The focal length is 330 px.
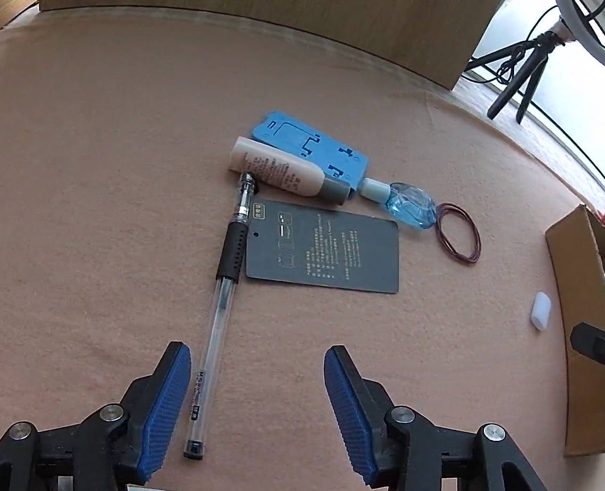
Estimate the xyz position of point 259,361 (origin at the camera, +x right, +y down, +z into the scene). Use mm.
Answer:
(-19, 53, 143)

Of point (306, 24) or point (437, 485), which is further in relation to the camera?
point (306, 24)

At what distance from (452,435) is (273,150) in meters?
0.161

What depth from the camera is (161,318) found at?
5.31 inches

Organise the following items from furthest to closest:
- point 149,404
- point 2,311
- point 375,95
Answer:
point 375,95, point 2,311, point 149,404

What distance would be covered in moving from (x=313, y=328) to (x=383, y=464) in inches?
3.84

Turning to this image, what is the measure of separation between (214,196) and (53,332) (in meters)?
0.111

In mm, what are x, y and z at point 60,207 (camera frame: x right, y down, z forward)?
(-128, -22, 138)

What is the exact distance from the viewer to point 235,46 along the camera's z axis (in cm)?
25.9

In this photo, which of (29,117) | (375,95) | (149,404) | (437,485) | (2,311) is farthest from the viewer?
(375,95)

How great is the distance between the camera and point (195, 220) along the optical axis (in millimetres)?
164

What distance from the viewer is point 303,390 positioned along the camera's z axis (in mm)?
143

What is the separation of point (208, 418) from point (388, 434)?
8.4cm

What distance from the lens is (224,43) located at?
0.842 ft

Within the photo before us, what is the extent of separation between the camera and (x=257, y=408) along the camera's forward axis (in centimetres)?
13.2

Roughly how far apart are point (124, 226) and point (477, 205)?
0.279 metres

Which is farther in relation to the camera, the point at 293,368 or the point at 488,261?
the point at 488,261

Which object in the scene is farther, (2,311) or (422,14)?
(422,14)

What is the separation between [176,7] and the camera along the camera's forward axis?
274 mm

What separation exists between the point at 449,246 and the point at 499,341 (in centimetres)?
8.3

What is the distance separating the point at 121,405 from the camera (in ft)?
0.240

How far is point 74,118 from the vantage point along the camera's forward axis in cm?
16.6

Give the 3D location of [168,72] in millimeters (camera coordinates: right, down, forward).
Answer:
(-99, -137, 213)
